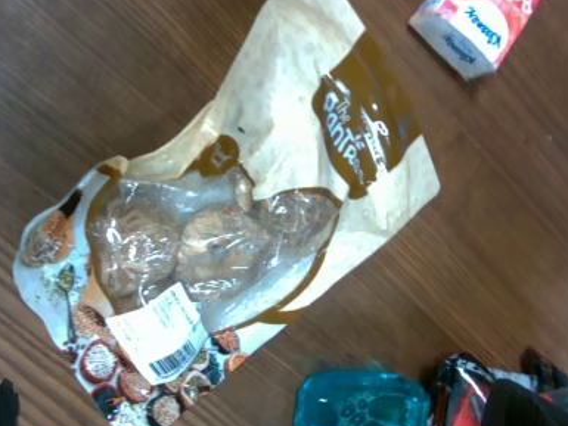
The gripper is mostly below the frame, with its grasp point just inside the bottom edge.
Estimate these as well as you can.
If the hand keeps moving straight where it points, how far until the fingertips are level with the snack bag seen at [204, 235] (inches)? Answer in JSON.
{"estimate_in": 4.9}
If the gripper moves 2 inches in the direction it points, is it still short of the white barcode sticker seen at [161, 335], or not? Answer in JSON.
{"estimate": true}
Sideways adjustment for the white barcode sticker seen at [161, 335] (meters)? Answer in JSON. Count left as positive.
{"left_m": 0.039}
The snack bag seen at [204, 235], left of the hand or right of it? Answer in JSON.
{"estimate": "left"}
